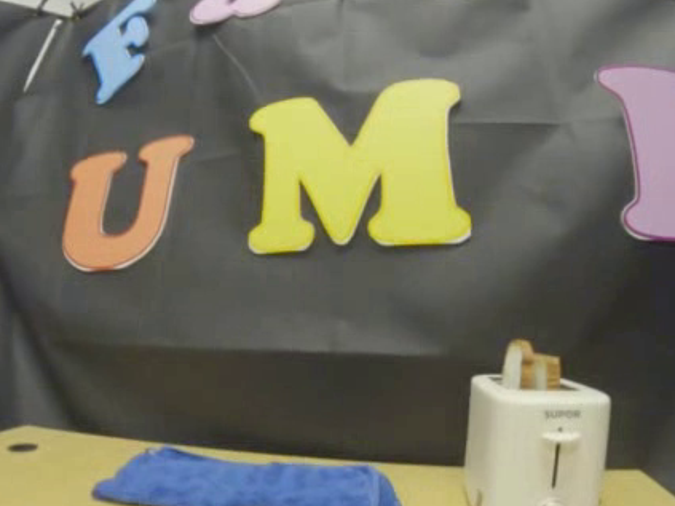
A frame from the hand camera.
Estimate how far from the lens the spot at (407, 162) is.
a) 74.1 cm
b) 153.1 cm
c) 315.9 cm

a

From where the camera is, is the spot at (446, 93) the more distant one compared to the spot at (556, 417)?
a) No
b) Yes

b

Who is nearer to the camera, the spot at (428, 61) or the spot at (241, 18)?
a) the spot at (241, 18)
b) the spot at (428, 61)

b

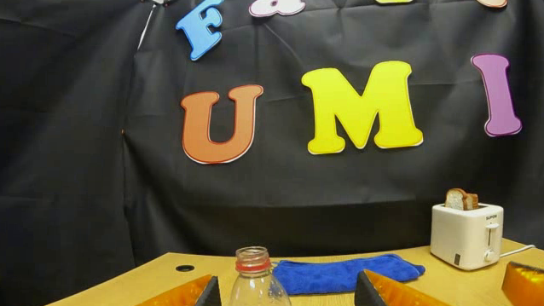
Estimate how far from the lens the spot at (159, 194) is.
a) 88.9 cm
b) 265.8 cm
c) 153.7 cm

a

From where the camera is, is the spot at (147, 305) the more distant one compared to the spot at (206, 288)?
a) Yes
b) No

b

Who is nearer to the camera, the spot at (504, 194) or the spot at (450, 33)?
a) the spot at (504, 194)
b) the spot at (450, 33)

a

